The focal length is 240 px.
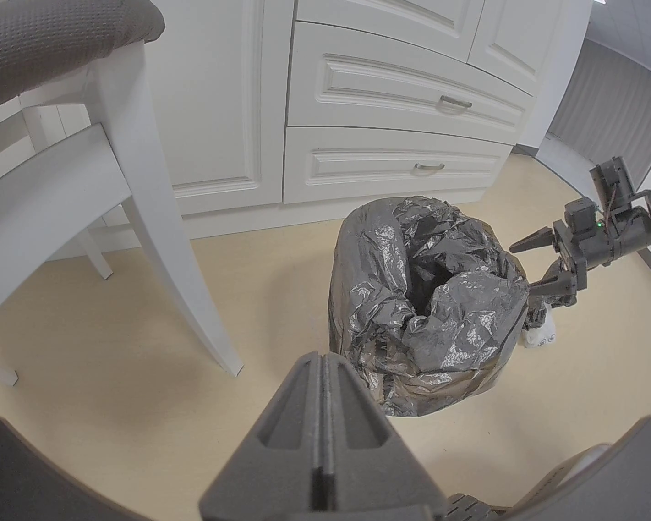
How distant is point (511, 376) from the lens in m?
0.401

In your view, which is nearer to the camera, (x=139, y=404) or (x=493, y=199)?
(x=139, y=404)

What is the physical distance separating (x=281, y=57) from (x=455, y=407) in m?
0.660

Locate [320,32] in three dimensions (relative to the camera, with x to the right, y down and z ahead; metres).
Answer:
(-0.006, -0.357, 0.274)

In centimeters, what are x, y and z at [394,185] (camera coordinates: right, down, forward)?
(18.7, -19.9, 60.3)

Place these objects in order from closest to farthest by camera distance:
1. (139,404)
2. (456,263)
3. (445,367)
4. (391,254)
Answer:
(445,367)
(391,254)
(456,263)
(139,404)

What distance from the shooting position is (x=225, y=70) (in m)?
0.278

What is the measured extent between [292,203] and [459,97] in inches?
19.03

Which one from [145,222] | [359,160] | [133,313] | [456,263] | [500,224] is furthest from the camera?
[500,224]

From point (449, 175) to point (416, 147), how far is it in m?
0.203

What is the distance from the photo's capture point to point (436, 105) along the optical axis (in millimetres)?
443

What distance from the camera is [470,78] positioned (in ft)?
1.329

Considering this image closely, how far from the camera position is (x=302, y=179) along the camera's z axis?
0.493 metres

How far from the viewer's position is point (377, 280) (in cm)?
21.1

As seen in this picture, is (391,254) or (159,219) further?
(391,254)

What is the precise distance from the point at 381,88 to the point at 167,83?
381 mm

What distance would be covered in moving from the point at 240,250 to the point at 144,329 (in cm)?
26.1

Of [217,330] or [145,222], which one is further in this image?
[217,330]

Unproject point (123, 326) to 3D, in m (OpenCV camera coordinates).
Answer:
(-0.382, 0.136, 0.361)

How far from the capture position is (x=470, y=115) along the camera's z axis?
1.616ft

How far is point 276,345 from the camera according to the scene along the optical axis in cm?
40.3

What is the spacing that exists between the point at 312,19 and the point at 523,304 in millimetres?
478

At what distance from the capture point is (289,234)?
0.579 m
